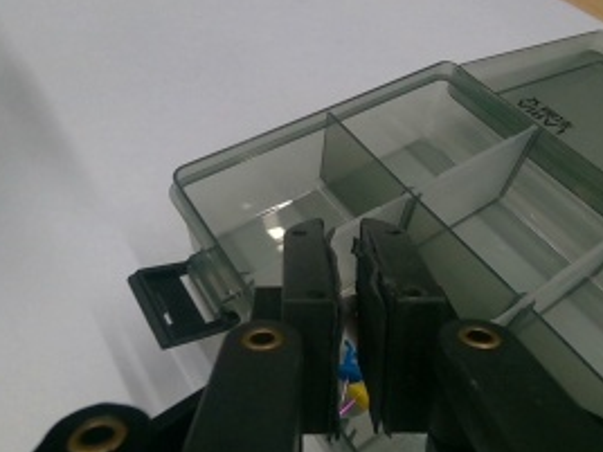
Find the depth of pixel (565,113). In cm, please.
About 23.2 cm from the camera.
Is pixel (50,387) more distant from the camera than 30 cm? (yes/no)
no
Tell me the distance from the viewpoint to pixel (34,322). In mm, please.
It's about 174 mm away.
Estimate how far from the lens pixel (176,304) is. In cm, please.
It's 14.5 cm away.
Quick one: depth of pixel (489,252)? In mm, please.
199 mm from the camera.
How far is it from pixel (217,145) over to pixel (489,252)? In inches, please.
Approximately 5.1 in.
